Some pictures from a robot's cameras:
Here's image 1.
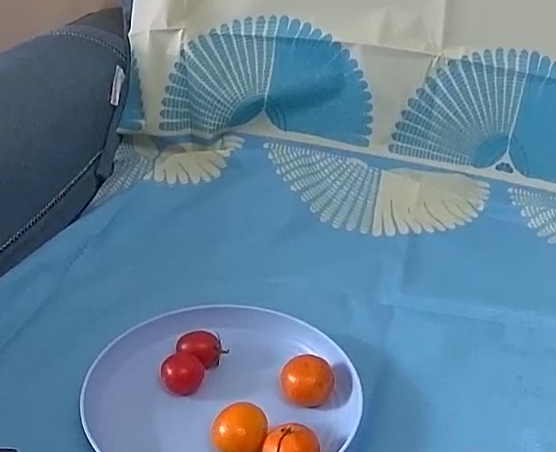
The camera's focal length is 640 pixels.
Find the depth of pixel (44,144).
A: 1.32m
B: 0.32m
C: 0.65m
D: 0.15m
C

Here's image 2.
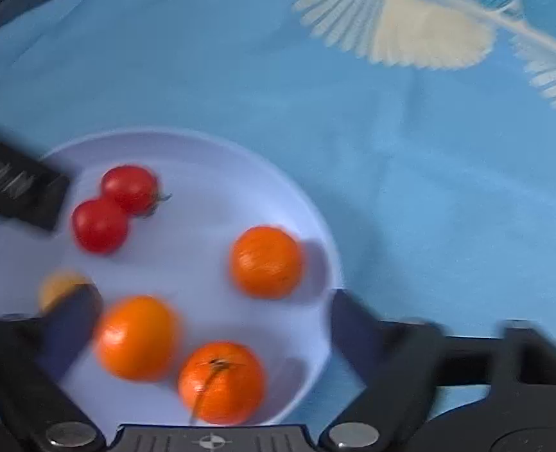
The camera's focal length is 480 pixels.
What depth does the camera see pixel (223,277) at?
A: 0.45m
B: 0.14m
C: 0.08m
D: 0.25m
D

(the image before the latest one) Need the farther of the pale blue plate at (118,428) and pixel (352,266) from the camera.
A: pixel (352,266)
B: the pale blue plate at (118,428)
A

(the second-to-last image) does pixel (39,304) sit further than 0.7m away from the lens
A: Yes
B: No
B

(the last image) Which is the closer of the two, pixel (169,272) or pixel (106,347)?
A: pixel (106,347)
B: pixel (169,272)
A

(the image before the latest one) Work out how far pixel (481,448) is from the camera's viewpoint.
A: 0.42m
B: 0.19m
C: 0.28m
A

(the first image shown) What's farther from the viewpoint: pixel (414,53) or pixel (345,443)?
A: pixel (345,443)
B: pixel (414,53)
B

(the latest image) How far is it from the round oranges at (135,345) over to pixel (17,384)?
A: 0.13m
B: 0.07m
A

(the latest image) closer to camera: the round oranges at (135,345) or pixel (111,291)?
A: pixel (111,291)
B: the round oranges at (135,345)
B

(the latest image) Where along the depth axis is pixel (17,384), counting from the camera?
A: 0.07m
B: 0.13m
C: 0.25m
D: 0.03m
A

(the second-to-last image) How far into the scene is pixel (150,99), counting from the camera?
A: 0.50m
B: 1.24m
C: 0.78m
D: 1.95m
C

